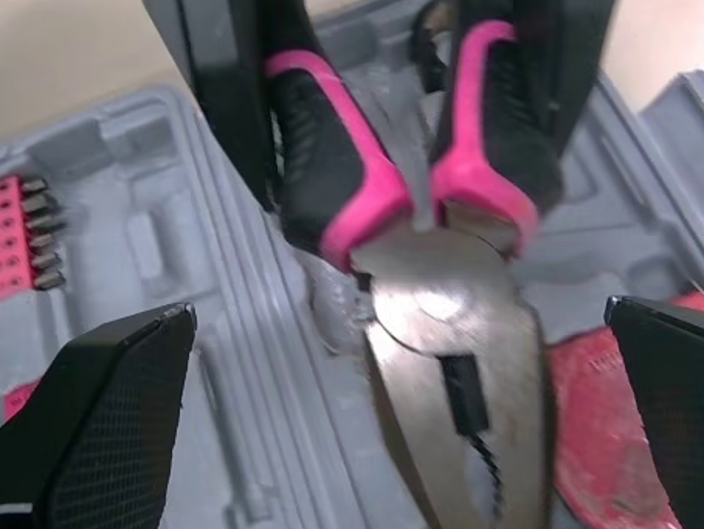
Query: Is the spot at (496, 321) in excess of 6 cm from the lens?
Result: yes
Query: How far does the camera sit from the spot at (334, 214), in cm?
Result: 9.4 cm
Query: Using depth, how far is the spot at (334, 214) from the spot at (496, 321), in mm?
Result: 29 mm
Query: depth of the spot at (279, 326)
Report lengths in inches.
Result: 7.3 in
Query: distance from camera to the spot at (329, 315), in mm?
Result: 191 mm
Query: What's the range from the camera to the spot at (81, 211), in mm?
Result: 219 mm
